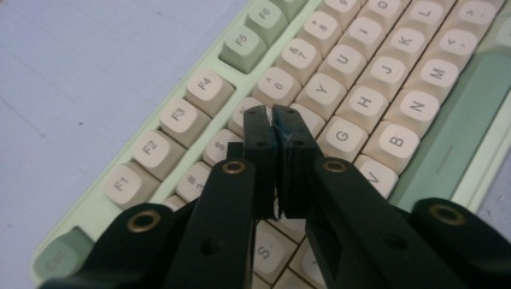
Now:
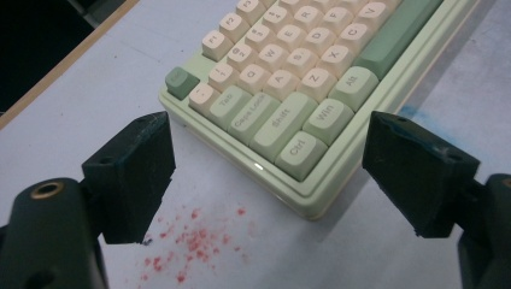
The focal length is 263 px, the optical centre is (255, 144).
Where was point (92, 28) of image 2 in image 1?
out of view
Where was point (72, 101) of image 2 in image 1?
out of view
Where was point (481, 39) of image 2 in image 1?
[496, 210]
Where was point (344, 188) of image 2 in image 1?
out of view
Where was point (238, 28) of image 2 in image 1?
[164, 162]
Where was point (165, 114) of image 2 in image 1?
on the gripper
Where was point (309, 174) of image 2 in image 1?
out of view
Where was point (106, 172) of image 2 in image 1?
on the gripper
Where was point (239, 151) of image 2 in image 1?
out of view
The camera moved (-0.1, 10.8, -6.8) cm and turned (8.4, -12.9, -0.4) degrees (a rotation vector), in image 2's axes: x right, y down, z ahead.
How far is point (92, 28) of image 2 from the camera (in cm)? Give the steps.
Match in image 1: out of view, so can't triangulate
Depth by eye ≈ 138.4 cm
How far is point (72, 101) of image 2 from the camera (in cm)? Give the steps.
Match in image 1: out of view, so can't triangulate
Depth by eye ≈ 29.6 cm
